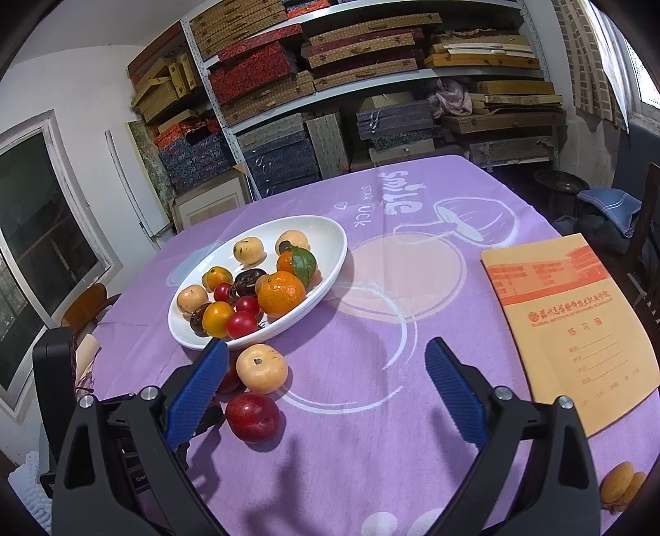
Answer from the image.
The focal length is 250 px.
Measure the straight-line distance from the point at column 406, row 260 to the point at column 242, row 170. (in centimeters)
Best guess: 124.7 centimeters.

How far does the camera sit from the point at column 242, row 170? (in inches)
Maybe 49.6 inches.

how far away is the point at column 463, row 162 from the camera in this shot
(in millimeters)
Roughly 502 millimeters.

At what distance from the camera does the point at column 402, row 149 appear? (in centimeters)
114.2 centimeters.

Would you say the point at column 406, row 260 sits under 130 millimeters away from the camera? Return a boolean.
False

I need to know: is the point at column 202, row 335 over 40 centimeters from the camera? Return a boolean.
False

